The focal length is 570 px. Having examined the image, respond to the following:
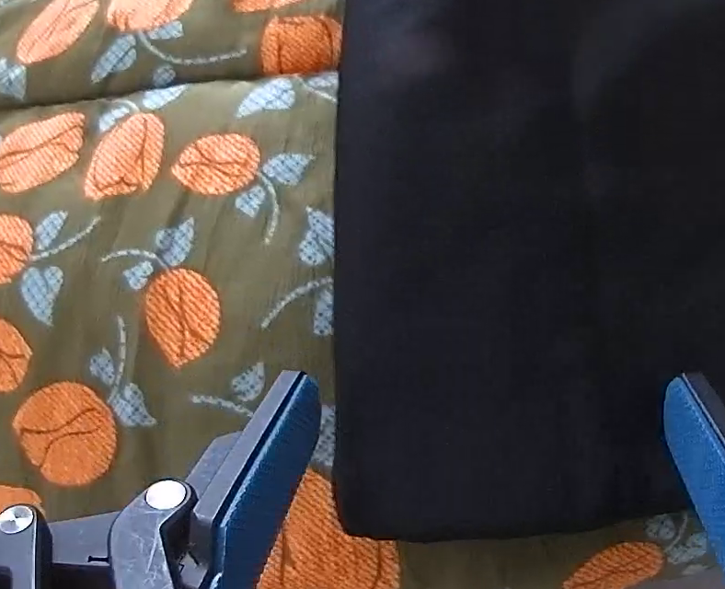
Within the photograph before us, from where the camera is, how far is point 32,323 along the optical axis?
0.17 metres

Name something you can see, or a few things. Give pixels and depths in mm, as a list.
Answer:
- black pants (644, 192): 145 mm
- orange-flowered bedspread (83, 63): 213 mm

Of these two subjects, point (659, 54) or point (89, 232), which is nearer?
point (659, 54)

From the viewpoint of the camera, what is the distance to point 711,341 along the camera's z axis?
13.4cm

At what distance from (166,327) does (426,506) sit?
93 millimetres

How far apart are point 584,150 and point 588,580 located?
127 mm

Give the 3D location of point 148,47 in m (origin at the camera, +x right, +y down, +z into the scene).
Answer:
(-0.094, -0.097, 0.210)

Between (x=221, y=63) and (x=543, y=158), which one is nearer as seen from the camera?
(x=543, y=158)

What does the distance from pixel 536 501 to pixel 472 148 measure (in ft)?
0.31

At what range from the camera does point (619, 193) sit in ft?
0.48

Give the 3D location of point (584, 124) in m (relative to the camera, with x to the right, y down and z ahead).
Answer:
(0.064, -0.049, 0.151)

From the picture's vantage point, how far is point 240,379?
0.529 feet

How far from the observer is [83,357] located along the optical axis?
16.7 centimetres

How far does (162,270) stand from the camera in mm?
173

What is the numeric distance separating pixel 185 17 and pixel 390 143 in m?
0.12

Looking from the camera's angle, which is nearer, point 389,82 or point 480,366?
point 480,366

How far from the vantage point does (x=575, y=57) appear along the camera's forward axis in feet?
0.51

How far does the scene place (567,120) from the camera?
151 millimetres
